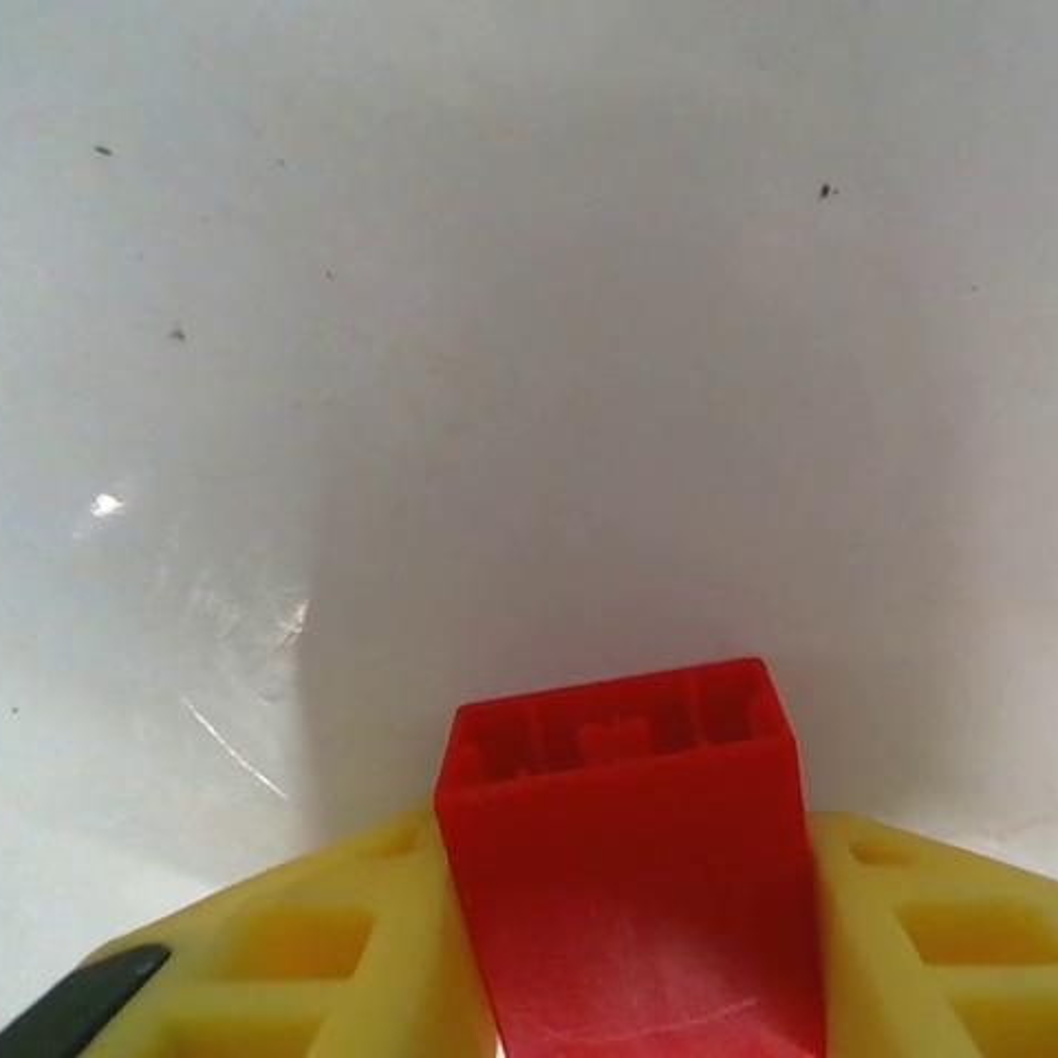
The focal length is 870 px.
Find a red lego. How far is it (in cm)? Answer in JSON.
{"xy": [624, 836], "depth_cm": 7.4}
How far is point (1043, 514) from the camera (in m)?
0.085
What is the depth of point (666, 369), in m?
0.077
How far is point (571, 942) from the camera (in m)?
0.076
